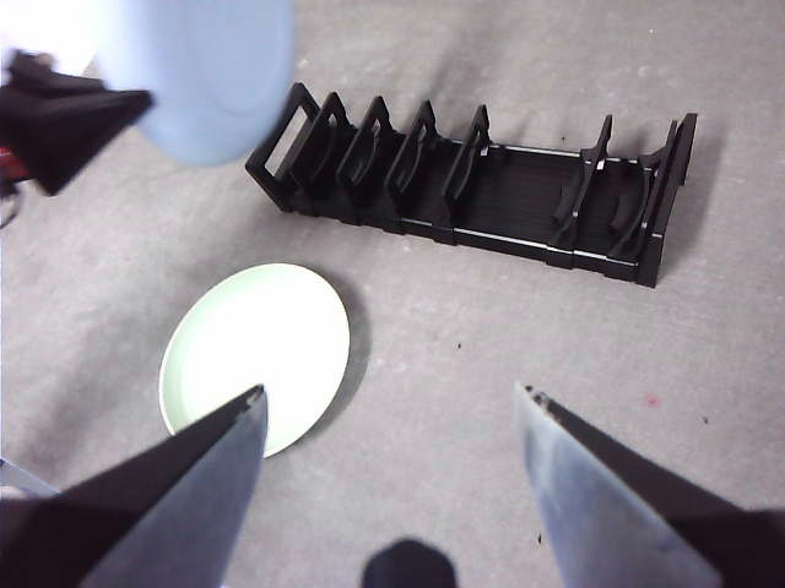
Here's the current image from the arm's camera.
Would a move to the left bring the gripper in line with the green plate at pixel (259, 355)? yes
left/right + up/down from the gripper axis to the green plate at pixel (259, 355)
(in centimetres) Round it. left 14; down 18
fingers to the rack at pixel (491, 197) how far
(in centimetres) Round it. 43
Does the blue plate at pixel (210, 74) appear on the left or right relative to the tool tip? left
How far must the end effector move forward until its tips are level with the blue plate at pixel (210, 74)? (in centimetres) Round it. 28
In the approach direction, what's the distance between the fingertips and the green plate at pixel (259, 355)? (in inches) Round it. 15
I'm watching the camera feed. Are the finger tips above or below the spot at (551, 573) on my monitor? above
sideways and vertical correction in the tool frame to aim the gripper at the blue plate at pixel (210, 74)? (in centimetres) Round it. left 13; up 7
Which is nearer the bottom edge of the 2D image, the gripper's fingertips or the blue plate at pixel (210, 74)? the gripper's fingertips
